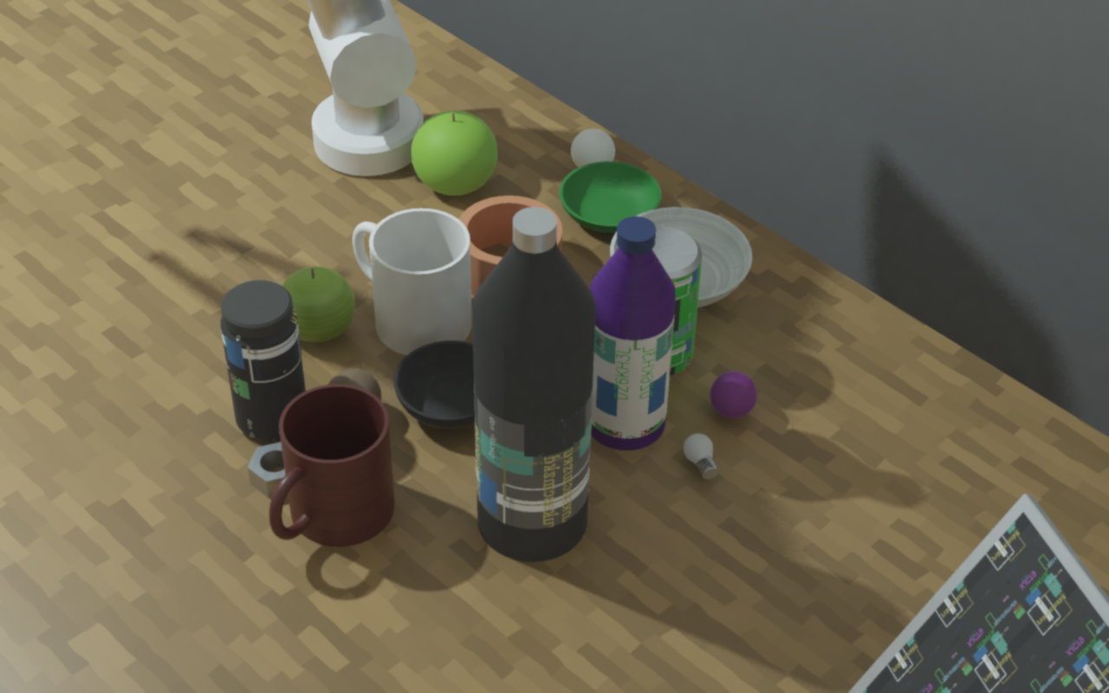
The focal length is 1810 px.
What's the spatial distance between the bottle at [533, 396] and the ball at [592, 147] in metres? 0.50 m.
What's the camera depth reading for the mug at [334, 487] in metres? 1.38 m.
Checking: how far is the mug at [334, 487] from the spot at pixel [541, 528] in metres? 0.16 m.
